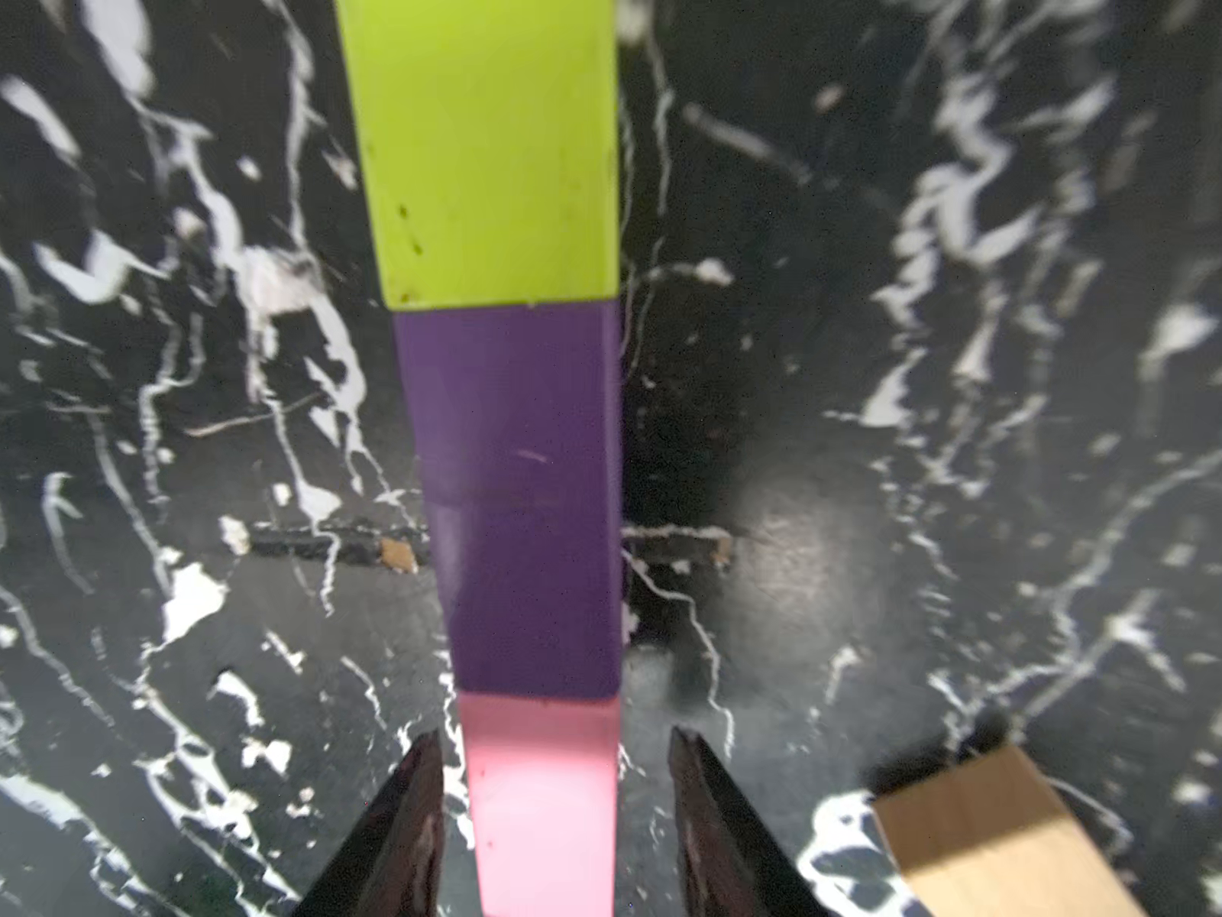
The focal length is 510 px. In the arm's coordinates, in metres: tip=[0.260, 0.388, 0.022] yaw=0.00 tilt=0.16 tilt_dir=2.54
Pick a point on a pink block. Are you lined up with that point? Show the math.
Pink block: pixel (540, 746)
Spot straight below the gripper: (565, 757)
Offset right in the image ≈ -0.004 m
Offset up in the image ≈ 0.008 m
Image right, in the arm's axes = (cos(yaw), sin(yaw)) = (cos(0.00), sin(0.00)) = (1.000, 0.000)
Image up, in the arm's axes = (-sin(yaw), cos(yaw)) = (0.000, 1.000)
Move = offset right · image right + offset up · image up = -0.004 · (1.000, 0.000) + 0.008 · (0.000, 1.000) = (-0.004, 0.008) m
Goal = tip + move = (0.260, 0.388) + (-0.004, 0.008) = (0.256, 0.396) m
Distance to move = √((-0.004)² + 0.008²) = 0.009 m
Lined up (within 0.02 m)? 0.009 < 0.02, so yes
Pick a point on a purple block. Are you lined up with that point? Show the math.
Purple block: pixel (509, 374)
Spot straight below the gripper: (565, 757)
Offset right in the image ≈ -0.007 m
Offset up in the image ≈ 0.068 m
Image right, in the arm's axes = (cos(yaw), sin(yaw)) = (cos(0.00), sin(0.00)) = (1.000, 0.000)
Image up, in the arm's axes = (-sin(yaw), cos(yaw)) = (0.000, 1.000)
Move = offset right · image right + offset up · image up = -0.007 · (1.000, 0.000) + 0.068 · (0.000, 1.000) = (-0.007, 0.068) m
Goal = tip + move = (0.260, 0.388) + (-0.007, 0.068) = (0.253, 0.456) m
Distance to move = √((-0.007)² + 0.068²) = 0.068 m
Lined up (within 0.02 m)? 0.068 ≥ 0.02, so no
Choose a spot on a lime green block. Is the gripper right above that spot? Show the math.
Lime green block: pixel (479, 81)
Spot straight below the gripper: (565, 757)
Offset right in the image ≈ -0.010 m
Offset up in the image ≈ 0.098 m
Image right, in the arm's axes = (cos(yaw), sin(yaw)) = (cos(0.00), sin(0.00)) = (1.000, 0.000)
Image up, in the arm's axes = (-sin(yaw), cos(yaw)) = (0.000, 1.000)
Move = offset right · image right + offset up · image up = -0.010 · (1.000, 0.000) + 0.098 · (0.000, 1.000) = (-0.010, 0.098) m
Goal = tip + move = (0.260, 0.388) + (-0.010, 0.098) = (0.250, 0.486) m
Distance to move = √((-0.010)² + 0.098²) = 0.099 m
Lined up (within 0.02 m)? 0.099 ≥ 0.02, so no
